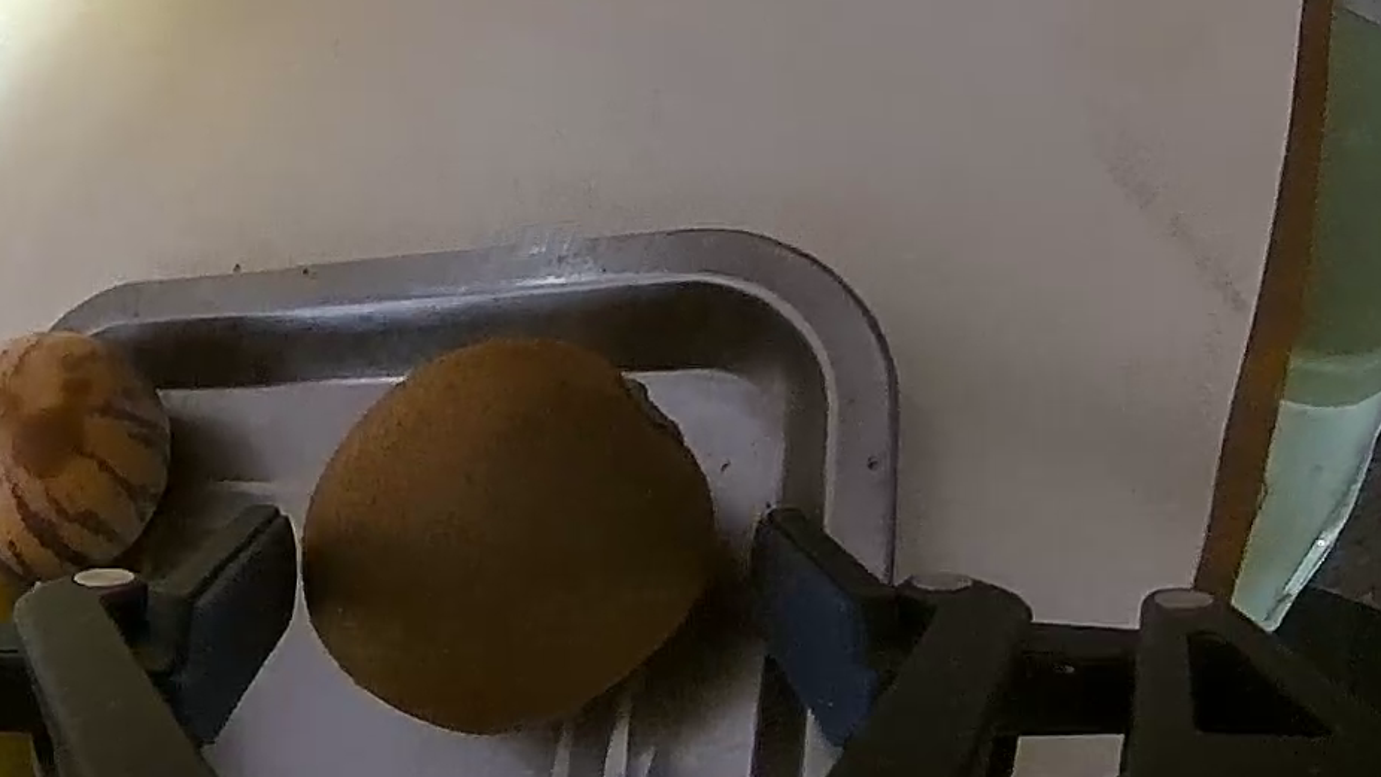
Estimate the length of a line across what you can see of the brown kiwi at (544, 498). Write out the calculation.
Actual span ≈ 5.4 cm
Opposite edges: (361, 683), (644, 399)
Span in pixels = √((644 - 361)² + (683 - 399)²) = 401 px
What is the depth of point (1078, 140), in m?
0.21
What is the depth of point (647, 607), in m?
0.14
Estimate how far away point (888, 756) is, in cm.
6.6
